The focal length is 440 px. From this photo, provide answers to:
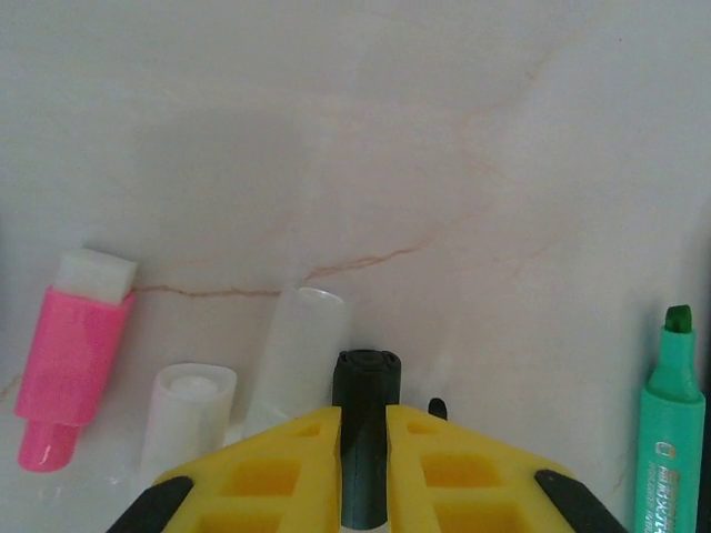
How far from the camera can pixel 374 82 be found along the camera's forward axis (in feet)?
0.298

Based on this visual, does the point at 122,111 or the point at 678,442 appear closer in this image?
the point at 122,111

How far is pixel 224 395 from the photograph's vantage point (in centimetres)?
9.3

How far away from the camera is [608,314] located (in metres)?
0.122

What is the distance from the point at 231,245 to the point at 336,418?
0.132ft

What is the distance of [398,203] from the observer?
9.8 cm

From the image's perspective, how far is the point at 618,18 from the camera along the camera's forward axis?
103 millimetres

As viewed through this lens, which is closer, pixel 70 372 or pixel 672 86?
pixel 70 372

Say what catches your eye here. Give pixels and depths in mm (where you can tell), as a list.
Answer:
- uncapped green highlighter (672, 432): 124 mm
- pink highlighter (70, 362): 76 mm
- black cap (367, 383): 89 mm
- tall clear cap (300, 350)
- short clear cap (191, 415)

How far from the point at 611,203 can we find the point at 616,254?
0.014 meters

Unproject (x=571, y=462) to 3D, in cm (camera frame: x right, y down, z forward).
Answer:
(6.5, 5.9, 13.1)

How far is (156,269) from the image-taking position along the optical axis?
0.087 meters

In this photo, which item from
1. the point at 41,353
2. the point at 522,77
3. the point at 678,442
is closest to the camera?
the point at 41,353

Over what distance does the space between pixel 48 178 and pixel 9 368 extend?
0.123 feet

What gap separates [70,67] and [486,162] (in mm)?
85

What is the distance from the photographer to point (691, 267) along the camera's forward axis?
12.7cm

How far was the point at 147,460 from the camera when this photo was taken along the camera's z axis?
0.091m

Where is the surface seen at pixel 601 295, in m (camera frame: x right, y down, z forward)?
(0.068, 0.008, 0.120)
